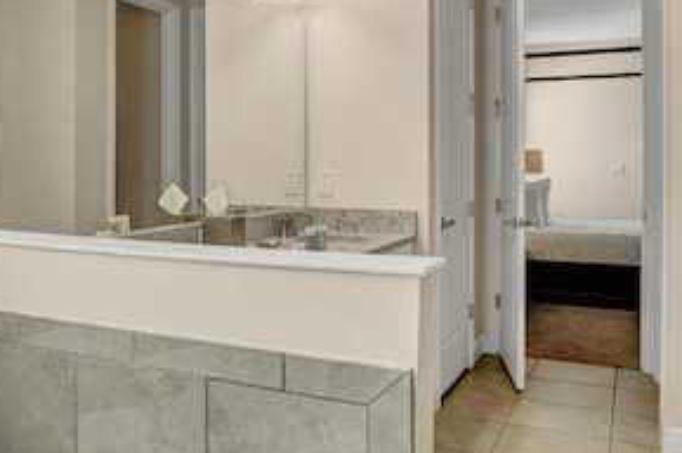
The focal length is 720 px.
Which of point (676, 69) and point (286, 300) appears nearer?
point (286, 300)

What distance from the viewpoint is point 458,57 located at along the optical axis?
3979 mm

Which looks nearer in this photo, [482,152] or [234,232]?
[234,232]

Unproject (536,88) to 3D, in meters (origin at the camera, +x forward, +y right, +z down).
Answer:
(8.39, 2.07, -1.53)

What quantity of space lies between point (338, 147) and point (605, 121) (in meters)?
5.54

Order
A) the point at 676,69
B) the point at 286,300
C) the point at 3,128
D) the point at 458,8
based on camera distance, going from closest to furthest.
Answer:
the point at 286,300, the point at 3,128, the point at 676,69, the point at 458,8

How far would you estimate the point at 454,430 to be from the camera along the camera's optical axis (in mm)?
3323

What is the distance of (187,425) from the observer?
145cm

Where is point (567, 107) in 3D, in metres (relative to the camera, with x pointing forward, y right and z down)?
(8.35, 2.37, -1.31)

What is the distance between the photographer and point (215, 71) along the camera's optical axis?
2749mm

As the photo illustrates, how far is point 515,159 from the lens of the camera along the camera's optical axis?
3.88 m

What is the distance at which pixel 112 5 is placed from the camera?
7.00 feet

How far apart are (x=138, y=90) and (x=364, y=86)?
142cm

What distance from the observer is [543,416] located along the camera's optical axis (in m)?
3.58

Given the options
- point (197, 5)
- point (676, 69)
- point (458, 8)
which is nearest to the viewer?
point (197, 5)

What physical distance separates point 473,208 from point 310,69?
52.8 inches

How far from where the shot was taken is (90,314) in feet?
5.00

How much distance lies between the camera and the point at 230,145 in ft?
9.36

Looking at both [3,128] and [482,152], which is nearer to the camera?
[3,128]

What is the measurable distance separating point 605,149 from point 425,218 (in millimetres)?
5496

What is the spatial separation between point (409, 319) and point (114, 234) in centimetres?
116

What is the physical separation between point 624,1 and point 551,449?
13.6ft

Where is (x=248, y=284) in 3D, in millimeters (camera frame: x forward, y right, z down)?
(1410, -185, 112)
